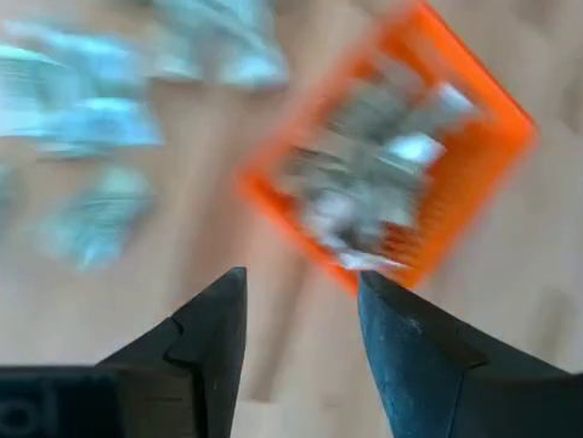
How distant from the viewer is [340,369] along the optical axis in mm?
267

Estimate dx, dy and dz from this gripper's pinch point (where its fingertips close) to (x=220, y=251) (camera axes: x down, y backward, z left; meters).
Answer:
(0.001, -0.139, 0.050)

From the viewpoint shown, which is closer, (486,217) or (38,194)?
(38,194)

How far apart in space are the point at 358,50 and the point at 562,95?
17.2cm

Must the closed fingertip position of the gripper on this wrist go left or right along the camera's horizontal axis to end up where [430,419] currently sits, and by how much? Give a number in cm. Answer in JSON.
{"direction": "right", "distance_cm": 2.1}

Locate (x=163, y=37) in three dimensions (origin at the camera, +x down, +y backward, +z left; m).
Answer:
(-0.112, -0.239, 0.079)

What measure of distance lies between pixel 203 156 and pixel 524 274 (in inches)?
9.91

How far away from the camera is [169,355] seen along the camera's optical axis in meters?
0.061

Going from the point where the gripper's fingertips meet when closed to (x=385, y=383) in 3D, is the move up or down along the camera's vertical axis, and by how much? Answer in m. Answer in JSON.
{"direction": "down", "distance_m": 0.019}

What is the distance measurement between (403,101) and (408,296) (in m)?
0.196

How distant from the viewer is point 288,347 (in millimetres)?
259

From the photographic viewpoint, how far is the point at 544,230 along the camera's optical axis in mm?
309

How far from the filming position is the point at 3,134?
0.217 meters

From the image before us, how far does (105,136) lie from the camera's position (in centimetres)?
22.8

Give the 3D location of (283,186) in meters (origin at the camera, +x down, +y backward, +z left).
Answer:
(-0.019, -0.230, 0.005)

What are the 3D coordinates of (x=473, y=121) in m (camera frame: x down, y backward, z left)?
(-0.064, -0.261, -0.118)

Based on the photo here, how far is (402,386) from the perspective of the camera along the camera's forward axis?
3.32 inches

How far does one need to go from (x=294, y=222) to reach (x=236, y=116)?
0.084 meters

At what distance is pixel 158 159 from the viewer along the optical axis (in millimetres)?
240

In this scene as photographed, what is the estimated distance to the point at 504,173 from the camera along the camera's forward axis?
0.233 metres

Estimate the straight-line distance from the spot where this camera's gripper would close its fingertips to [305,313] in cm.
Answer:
15.8

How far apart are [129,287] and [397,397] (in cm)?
19.2

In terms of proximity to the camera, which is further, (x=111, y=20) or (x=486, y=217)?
(x=486, y=217)

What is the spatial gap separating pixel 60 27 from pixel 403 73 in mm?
213

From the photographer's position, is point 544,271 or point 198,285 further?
point 544,271
